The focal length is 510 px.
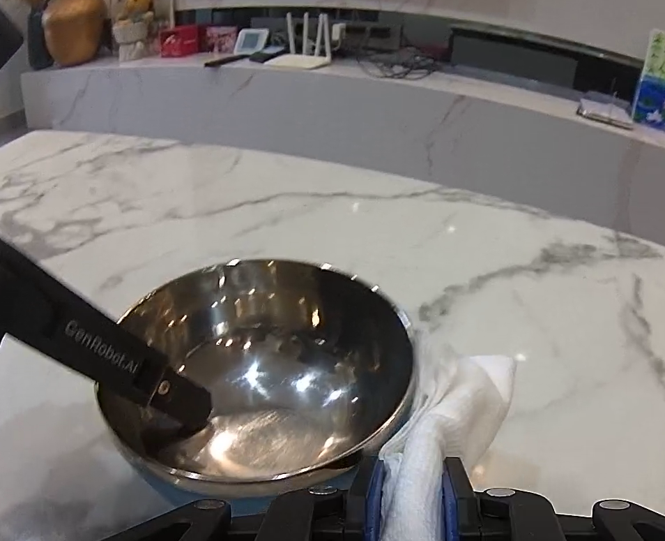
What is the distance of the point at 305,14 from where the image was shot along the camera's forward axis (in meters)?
1.594

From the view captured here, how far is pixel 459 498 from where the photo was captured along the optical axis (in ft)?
0.314

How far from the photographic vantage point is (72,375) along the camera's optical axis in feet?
0.927

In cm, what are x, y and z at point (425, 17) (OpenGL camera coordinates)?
(26.4, 81.2, -150.9)

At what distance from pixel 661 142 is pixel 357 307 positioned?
1288 millimetres

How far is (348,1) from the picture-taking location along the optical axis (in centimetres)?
155.5

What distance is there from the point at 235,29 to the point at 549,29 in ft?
3.619

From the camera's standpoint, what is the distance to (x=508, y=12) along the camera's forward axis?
1349mm

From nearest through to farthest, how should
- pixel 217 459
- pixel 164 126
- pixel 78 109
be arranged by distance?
pixel 217 459 → pixel 164 126 → pixel 78 109

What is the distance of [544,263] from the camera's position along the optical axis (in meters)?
0.390

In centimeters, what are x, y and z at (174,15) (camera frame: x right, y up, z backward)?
(-66.4, 104.0, -188.4)

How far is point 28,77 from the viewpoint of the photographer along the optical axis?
212.6cm

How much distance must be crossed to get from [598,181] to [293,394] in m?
1.269

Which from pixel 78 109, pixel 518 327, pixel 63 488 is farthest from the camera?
pixel 78 109

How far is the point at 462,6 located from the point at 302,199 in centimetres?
125.1

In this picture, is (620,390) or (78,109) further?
(78,109)

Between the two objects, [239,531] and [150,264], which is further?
[150,264]

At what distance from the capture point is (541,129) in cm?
124.4

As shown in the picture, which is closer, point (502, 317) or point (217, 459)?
point (217, 459)

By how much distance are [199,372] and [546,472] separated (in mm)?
171

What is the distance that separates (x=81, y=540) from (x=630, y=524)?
0.220 metres

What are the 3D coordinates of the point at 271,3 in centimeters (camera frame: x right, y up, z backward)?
(-24.2, 94.6, -167.5)

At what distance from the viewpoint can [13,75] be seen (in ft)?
7.334
